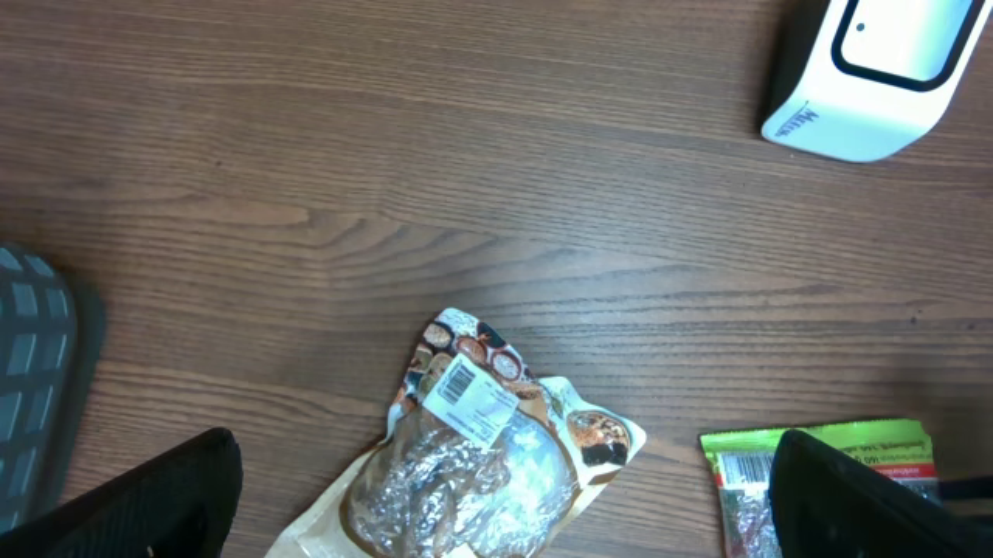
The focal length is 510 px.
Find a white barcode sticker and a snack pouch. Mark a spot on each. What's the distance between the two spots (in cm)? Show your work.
White barcode sticker: at (467, 400), depth ≈ 30.7 cm
Snack pouch: at (498, 456), depth ≈ 30.1 cm
Gap in the image plane ≈ 3.7 cm
Depth gap = 30.7 - 30.1 = 0.6 cm
Distance = √(gap in the image plane² + depth gap²) = √(3.7² + 0.6²) = 3.7 cm
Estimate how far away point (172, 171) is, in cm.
35.3
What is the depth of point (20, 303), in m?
0.264
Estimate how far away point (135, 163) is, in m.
0.353
